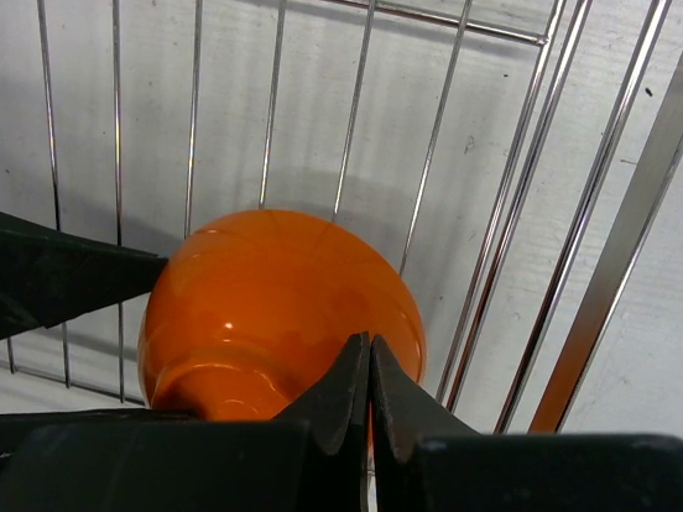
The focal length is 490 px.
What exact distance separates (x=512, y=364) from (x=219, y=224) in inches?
5.61

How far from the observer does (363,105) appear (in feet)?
0.643

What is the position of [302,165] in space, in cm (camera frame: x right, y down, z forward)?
(-1.6, -3.8, 20.9)

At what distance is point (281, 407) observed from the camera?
0.478 feet

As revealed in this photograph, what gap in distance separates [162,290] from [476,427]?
0.159 m

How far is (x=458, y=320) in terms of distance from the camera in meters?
0.217

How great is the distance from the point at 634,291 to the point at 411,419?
0.160 meters

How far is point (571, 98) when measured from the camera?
7.01 inches

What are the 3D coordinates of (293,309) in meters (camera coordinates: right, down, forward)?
(-0.015, 0.017, 0.153)

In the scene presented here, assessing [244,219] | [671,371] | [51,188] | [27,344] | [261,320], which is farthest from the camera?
[27,344]

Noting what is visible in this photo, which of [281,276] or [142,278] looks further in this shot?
[142,278]

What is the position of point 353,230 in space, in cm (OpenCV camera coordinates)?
(0.5, -1.1, 21.4)

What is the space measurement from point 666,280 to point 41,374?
324mm

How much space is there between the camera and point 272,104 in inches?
7.98

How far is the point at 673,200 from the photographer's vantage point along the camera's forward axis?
181mm

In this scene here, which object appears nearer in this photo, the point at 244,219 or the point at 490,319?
the point at 244,219

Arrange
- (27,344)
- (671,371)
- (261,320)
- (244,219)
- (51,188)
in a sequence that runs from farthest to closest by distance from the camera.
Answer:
(27,344), (51,188), (671,371), (244,219), (261,320)

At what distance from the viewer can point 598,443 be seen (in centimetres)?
3.2

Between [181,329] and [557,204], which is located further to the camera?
[557,204]

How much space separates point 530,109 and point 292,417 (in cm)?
15.1

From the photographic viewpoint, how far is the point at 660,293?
19.4 centimetres

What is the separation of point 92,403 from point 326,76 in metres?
0.225

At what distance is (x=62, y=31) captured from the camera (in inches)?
8.39
